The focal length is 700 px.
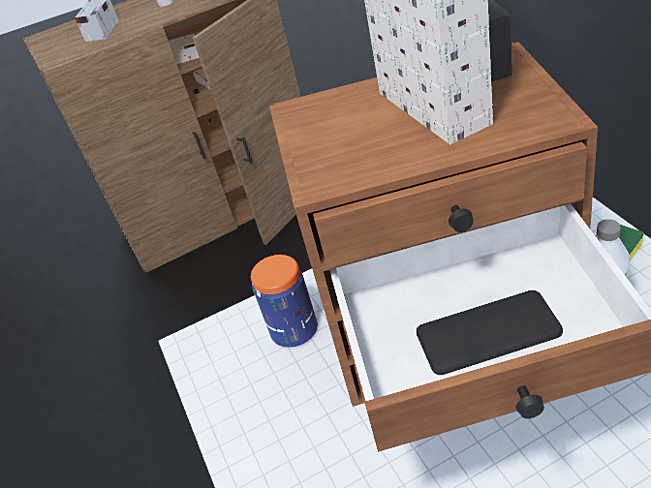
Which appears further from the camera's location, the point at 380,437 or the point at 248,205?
the point at 248,205

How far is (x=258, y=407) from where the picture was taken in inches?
40.71

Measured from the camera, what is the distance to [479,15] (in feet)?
2.34

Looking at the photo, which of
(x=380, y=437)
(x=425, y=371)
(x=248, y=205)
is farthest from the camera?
(x=248, y=205)

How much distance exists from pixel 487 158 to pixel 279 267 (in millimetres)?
396

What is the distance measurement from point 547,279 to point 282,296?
15.03 inches

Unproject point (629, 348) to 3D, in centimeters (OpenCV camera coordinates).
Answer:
(30.5, 10.5, 68.9)

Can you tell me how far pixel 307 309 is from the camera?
1.07 m

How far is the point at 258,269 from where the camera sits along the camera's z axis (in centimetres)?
105.2

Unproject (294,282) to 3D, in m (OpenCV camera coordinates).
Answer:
(-0.044, 0.056, 1.032)

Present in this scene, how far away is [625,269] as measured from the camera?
938mm

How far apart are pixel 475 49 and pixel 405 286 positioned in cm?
30.6

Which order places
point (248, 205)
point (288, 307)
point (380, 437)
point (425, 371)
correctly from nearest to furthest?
point (380, 437)
point (425, 371)
point (288, 307)
point (248, 205)

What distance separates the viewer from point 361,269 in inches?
34.47

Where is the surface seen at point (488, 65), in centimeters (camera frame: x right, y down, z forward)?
(17.7, -19.4, 75.5)

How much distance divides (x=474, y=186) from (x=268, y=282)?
0.38m

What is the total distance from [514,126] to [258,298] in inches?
18.05

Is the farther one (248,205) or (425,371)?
(248,205)

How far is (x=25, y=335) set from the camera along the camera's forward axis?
2532 mm

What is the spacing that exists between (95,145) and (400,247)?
1.74 metres

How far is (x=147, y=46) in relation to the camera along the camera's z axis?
2.22 meters

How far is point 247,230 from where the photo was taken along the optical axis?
8.948 ft

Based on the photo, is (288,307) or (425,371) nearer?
(425,371)
